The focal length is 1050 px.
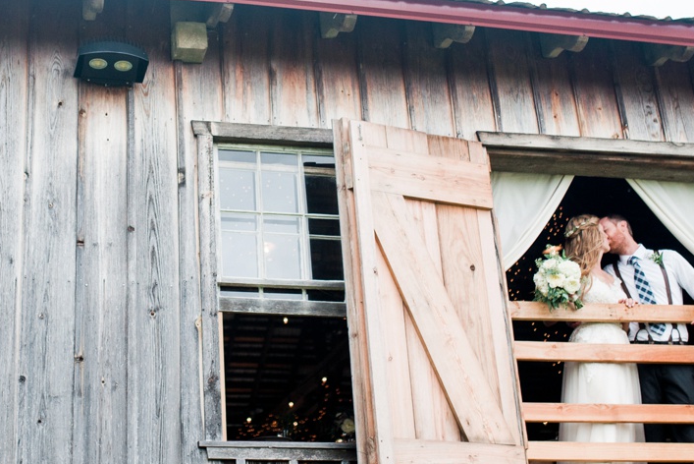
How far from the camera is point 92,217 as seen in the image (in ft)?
18.5

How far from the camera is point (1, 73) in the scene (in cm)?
573

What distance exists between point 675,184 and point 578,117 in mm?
909

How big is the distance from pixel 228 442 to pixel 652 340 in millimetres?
2991

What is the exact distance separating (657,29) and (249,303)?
3.05m

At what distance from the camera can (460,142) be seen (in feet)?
20.7

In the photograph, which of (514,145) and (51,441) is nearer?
(51,441)

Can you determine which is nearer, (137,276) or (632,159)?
(137,276)

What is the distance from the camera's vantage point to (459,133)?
21.7 ft

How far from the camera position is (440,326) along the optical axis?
5729mm

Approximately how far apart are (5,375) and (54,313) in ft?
1.33

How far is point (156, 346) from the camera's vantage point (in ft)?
18.1

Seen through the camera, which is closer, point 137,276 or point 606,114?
point 137,276

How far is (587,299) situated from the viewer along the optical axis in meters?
6.99

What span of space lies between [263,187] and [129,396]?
151 cm

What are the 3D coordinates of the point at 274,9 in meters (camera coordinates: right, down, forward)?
(-0.45, -1.38, 6.44)

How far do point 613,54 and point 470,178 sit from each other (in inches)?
65.0

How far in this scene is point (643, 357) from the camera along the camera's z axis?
6696 millimetres

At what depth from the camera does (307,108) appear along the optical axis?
249 inches

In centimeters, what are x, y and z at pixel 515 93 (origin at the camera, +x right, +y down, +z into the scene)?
(107, -89, 685)

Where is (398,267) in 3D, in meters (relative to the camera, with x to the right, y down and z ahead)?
(0.27, 0.19, 5.72)
